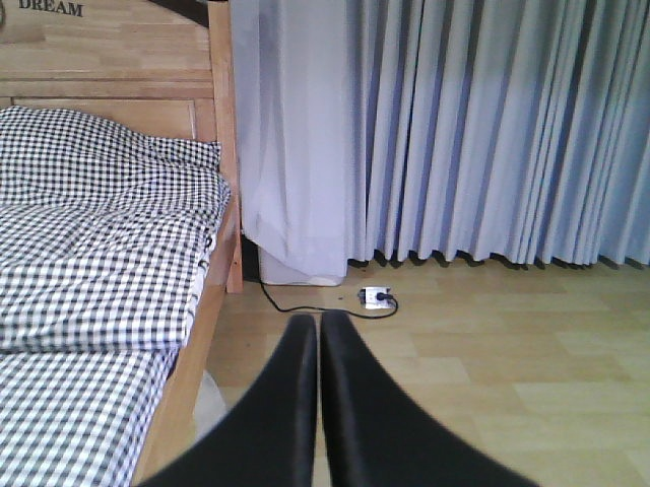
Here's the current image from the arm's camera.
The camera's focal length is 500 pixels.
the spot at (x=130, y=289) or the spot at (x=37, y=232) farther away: The spot at (x=37, y=232).
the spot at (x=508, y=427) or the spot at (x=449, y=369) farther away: The spot at (x=449, y=369).
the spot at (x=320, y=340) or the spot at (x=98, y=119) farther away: The spot at (x=98, y=119).
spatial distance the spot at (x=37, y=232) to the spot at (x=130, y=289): 0.31 metres.
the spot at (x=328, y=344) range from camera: 0.10 metres.
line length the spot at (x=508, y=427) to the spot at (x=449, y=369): 0.25 metres.
